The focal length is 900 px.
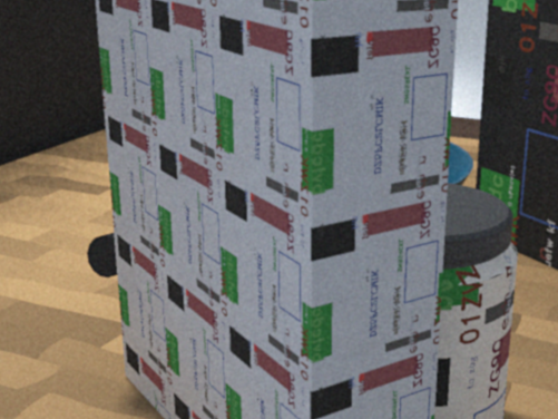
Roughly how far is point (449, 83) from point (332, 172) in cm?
5.2

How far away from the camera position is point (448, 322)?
0.367 m

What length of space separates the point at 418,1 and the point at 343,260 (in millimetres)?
86

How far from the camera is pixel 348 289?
30.1 cm

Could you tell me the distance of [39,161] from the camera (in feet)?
2.859

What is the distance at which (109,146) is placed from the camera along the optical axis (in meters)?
0.438

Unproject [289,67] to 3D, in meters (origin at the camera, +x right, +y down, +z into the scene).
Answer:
(0.003, -0.044, 0.282)

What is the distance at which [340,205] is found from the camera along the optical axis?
0.290m

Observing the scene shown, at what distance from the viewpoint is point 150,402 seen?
454 millimetres

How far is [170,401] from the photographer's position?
1.407 feet

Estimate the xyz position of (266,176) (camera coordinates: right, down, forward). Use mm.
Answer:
(-4, -11, 307)

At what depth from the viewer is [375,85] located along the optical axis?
28.3 cm

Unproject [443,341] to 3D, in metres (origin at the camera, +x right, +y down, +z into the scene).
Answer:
(0.068, 0.055, 0.369)

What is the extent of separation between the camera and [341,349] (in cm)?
30.7
